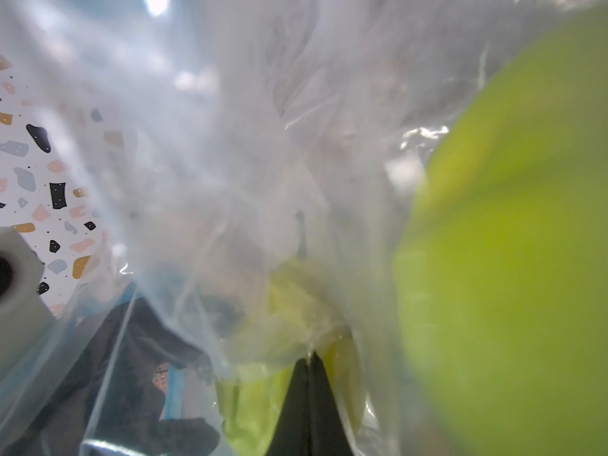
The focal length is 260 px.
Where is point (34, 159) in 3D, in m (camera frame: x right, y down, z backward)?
(-0.532, -0.126, -0.515)

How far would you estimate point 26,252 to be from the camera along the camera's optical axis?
0.410 feet

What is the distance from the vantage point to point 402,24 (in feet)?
0.304

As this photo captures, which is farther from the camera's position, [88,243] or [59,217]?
[88,243]

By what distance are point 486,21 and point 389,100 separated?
35 millimetres

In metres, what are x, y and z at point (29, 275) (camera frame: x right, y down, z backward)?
(-0.132, 0.021, -0.126)

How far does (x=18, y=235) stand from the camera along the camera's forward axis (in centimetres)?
12.3

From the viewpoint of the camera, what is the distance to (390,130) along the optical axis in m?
0.103

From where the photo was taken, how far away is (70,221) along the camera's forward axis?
57.5 centimetres

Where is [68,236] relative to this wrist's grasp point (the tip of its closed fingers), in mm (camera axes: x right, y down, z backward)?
(-527, -32, -484)

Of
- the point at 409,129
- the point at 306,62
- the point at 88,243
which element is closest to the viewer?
the point at 409,129

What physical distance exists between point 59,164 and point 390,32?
69.7 cm

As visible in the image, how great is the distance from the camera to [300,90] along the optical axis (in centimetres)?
14.2

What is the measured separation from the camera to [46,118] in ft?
1.548

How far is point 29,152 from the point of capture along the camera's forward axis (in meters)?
0.509

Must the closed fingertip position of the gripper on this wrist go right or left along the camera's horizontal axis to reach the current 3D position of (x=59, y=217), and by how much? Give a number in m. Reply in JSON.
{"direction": "left", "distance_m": 0.530}

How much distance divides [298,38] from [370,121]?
68 mm

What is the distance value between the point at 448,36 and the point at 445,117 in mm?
24

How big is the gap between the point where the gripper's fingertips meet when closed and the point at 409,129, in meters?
0.093

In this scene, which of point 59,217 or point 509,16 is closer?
point 509,16

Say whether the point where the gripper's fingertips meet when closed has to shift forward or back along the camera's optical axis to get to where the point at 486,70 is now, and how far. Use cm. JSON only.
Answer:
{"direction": "back", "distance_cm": 2.0}

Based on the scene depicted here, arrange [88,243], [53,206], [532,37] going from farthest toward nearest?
[88,243], [53,206], [532,37]

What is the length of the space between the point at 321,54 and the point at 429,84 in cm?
6.1

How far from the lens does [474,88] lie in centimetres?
7.8

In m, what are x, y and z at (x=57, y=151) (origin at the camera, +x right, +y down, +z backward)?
(-0.501, -0.146, -0.530)

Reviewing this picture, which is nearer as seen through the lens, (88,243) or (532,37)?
(532,37)
